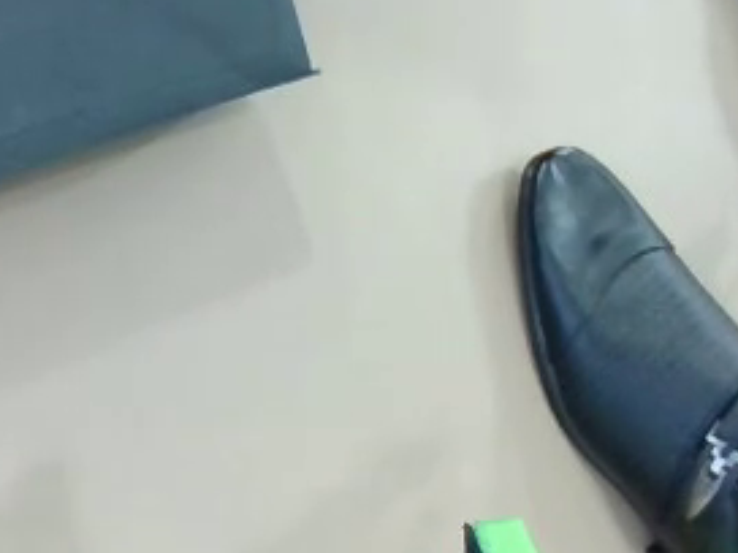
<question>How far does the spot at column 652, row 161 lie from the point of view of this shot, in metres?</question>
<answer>I'd say 0.541 metres.</answer>
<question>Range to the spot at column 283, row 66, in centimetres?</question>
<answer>35.2 centimetres or so.</answer>
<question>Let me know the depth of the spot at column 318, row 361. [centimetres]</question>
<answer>41.0 centimetres from the camera.</answer>
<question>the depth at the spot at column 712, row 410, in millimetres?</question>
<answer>About 430 millimetres from the camera.</answer>
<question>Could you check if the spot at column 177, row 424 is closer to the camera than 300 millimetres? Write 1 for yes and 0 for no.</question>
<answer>0</answer>
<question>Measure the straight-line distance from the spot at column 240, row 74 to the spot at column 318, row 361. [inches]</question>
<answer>Somewhere around 5.1 inches.</answer>
